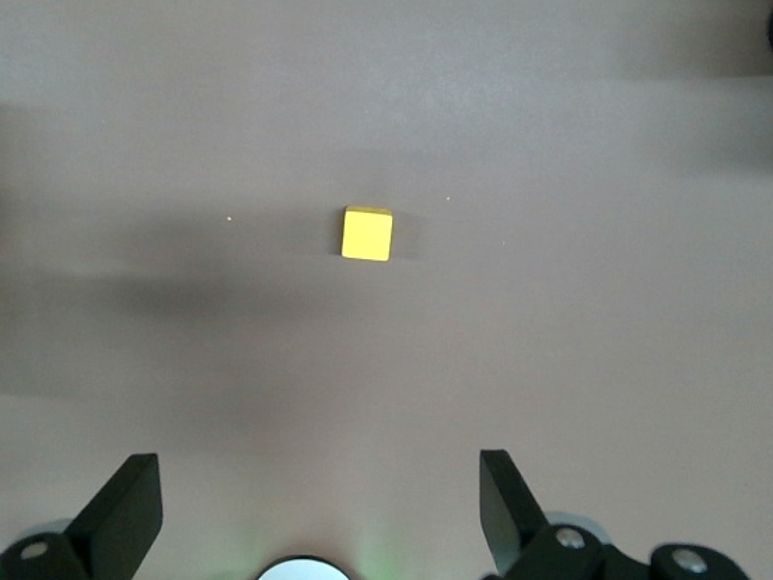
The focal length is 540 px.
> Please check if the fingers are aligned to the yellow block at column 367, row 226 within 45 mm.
no
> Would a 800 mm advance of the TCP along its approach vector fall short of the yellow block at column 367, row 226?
no
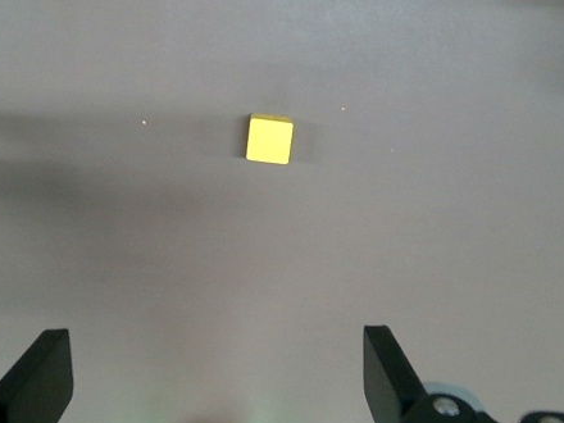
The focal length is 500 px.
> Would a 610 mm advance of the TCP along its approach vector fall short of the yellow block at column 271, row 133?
no
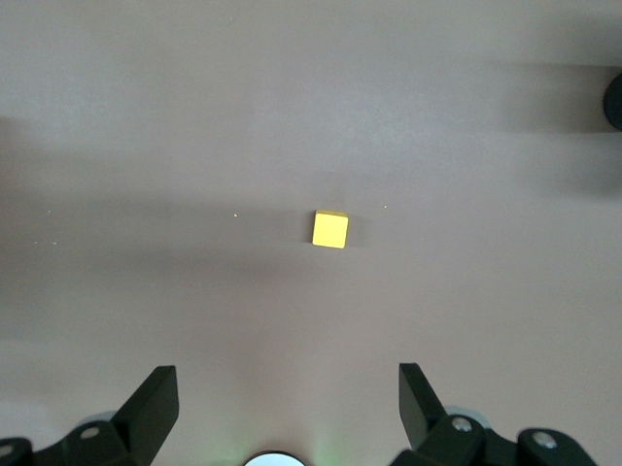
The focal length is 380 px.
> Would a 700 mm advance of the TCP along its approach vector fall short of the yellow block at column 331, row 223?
no
